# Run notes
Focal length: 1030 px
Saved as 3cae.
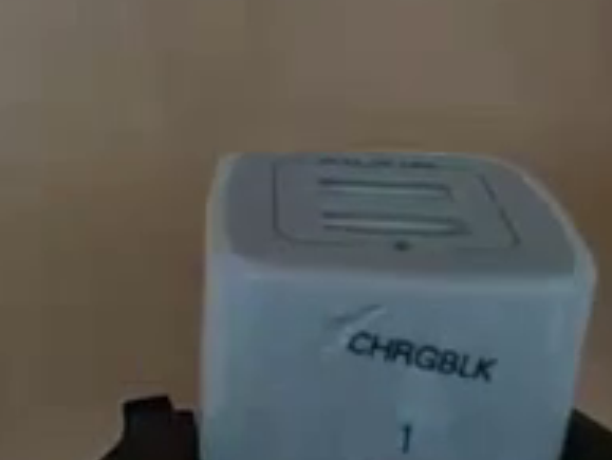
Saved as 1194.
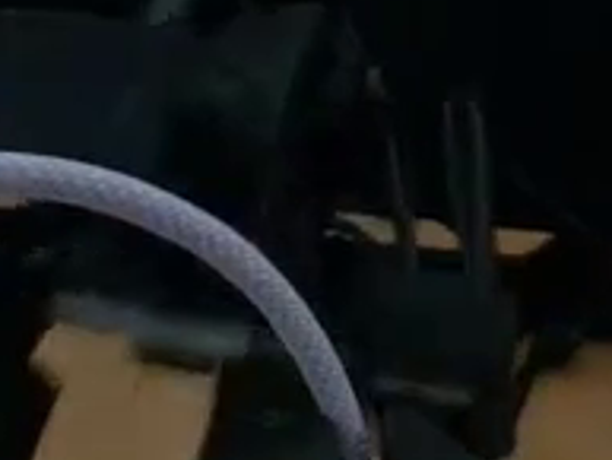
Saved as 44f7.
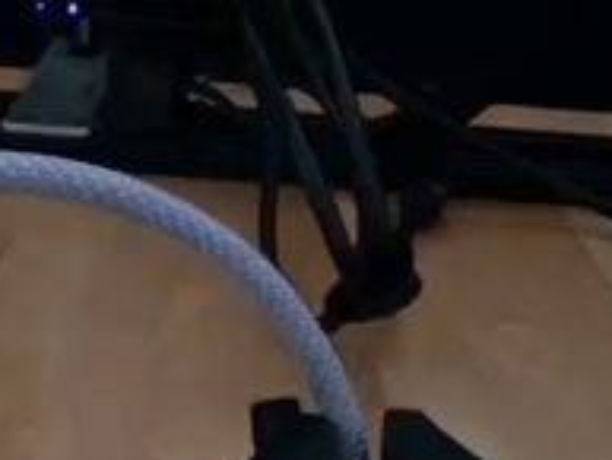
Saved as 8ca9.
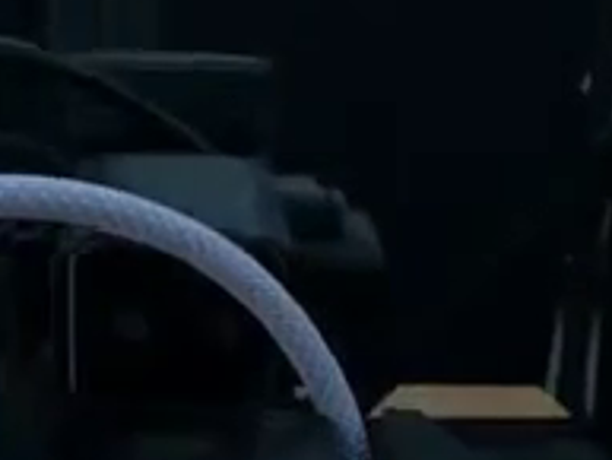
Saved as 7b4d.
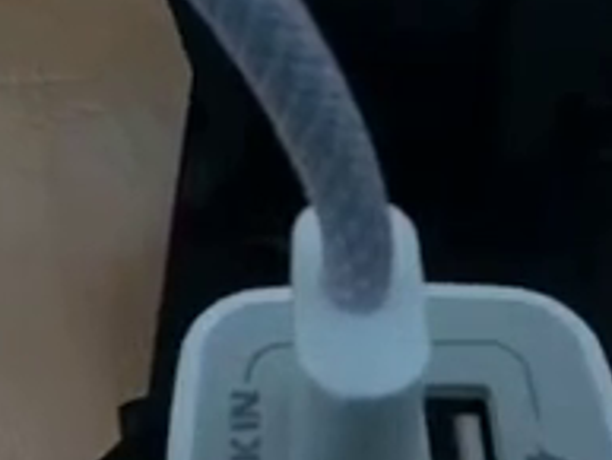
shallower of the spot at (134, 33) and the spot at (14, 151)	spot at (14, 151)
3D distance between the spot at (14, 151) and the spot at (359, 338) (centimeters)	18.6
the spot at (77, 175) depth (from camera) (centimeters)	23.0
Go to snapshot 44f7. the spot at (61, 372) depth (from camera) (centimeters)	40.2
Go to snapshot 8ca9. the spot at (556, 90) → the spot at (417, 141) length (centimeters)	16.3
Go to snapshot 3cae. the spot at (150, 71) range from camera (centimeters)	12.7
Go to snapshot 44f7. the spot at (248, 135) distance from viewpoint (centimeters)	59.4
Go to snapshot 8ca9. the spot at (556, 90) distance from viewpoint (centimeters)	113.8
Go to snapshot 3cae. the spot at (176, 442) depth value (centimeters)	9.3
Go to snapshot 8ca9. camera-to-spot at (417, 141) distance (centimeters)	112.1
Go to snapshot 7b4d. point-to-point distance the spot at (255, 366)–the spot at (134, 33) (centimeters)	21.2
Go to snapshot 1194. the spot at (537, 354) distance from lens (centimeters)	57.7
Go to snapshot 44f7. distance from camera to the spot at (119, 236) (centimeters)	52.0
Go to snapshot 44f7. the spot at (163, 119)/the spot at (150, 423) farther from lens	spot at (163, 119)
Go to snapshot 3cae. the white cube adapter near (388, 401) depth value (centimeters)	8.0
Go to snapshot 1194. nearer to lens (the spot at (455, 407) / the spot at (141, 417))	spot at (455, 407)
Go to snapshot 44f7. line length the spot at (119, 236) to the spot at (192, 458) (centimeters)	18.4
